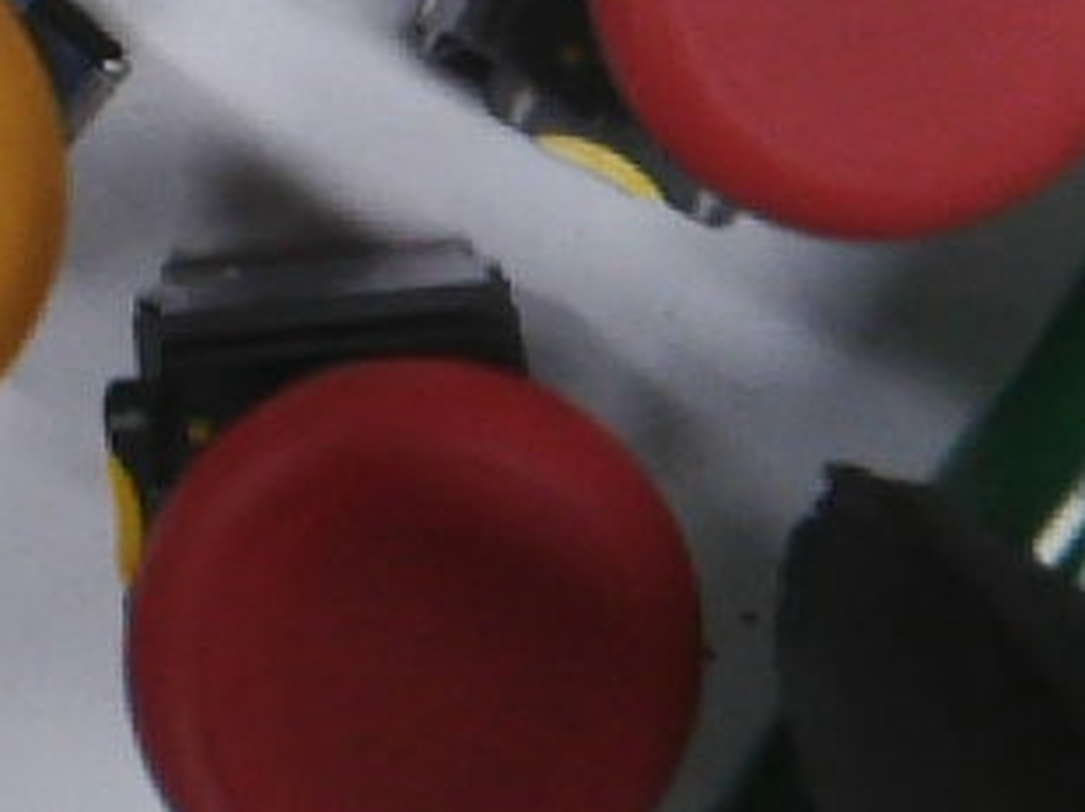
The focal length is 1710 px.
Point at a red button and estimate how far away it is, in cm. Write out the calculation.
Pixel: (411, 645)
Edges: (127, 651), (701, 651)
Span in pixels = 701 - 127 = 574 px
Actual span ≈ 3.7 cm
Distance from the camera = focal length * actual span / span in pixels = 1710 * 3.7 / 574 = 11.0 cm
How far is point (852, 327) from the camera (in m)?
0.191
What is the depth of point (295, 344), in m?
0.148
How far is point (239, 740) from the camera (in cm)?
11.0
